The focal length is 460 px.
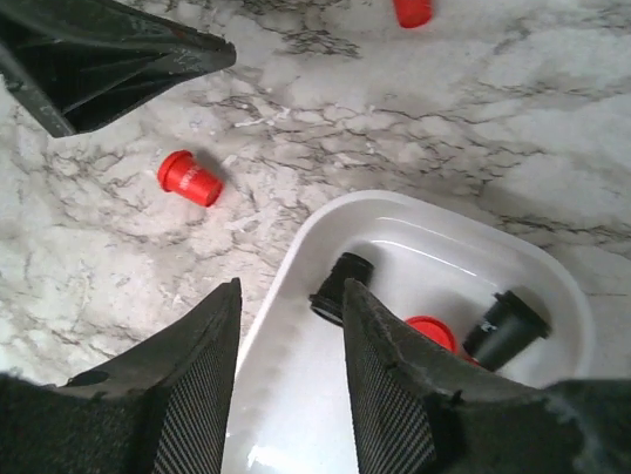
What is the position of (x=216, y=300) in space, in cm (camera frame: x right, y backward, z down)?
(-2.6, -12.2, 1.7)

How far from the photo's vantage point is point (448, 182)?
31.7 centimetres

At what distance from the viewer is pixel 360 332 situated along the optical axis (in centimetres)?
10.7

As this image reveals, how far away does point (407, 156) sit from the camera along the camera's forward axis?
1.074ft

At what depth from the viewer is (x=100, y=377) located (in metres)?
0.072

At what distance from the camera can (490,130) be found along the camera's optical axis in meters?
0.316

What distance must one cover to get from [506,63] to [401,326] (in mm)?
284

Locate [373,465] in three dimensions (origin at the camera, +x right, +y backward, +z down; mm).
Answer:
(11, -91, 45)

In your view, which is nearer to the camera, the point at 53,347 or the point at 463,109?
the point at 463,109

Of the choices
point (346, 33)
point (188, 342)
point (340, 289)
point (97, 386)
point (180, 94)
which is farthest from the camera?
point (180, 94)

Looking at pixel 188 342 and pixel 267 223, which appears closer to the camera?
pixel 188 342

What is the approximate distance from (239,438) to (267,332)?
0.083 m

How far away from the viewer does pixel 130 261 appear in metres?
0.369

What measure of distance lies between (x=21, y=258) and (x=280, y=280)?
0.278 m

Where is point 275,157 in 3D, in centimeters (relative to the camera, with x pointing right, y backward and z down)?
(-3.1, -35.4, -6.1)

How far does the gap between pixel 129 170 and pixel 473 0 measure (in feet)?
0.989

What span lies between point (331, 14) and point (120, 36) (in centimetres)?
24.3

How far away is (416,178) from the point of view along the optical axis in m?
0.323

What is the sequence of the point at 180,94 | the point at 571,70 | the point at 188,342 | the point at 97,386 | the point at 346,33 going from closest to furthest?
the point at 97,386 < the point at 188,342 < the point at 571,70 < the point at 346,33 < the point at 180,94

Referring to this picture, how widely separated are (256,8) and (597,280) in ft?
1.075

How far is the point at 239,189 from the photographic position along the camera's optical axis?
14.02 inches

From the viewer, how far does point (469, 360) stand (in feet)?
0.899

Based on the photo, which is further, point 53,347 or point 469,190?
point 53,347
